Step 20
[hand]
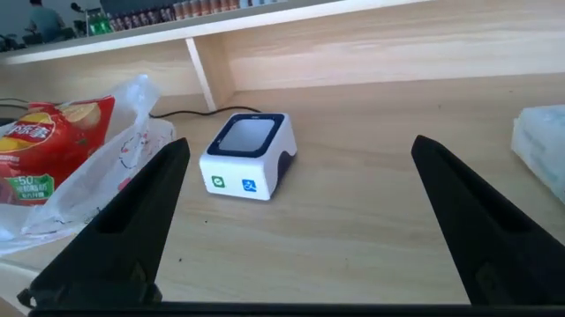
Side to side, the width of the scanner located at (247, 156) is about 0.130 m.
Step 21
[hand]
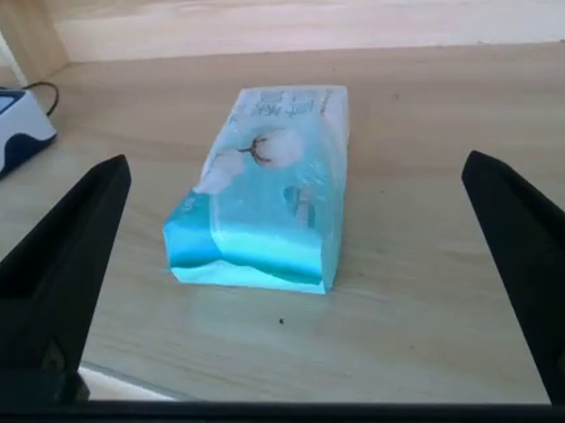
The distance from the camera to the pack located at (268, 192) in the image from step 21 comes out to 0.287 m.
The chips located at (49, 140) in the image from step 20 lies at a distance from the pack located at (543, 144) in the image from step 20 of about 0.616 m.
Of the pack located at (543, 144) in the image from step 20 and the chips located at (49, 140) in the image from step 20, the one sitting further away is the chips.
